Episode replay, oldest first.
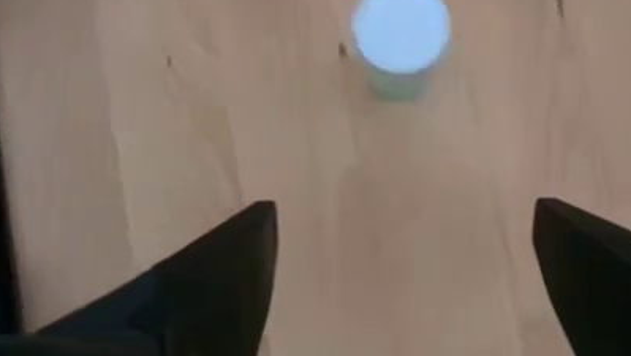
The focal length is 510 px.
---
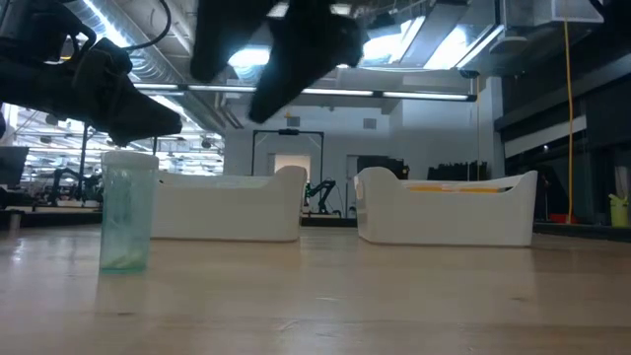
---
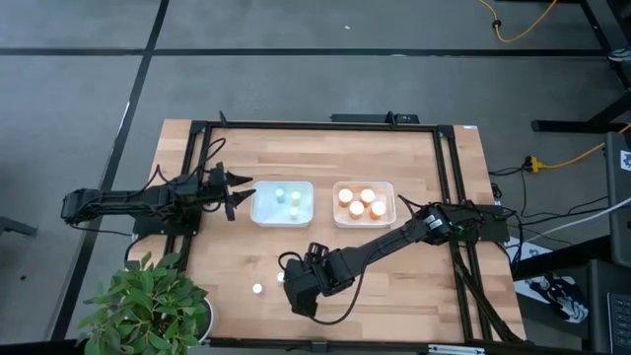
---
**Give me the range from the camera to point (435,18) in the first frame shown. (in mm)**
132 millimeters

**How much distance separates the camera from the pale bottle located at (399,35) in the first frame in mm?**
134 millimeters

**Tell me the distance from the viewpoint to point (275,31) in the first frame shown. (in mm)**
200 millimeters

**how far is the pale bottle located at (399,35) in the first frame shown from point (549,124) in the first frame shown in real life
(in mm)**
86 millimeters

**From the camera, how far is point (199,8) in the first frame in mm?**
205 millimeters

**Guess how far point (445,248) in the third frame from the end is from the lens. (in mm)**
190 millimeters

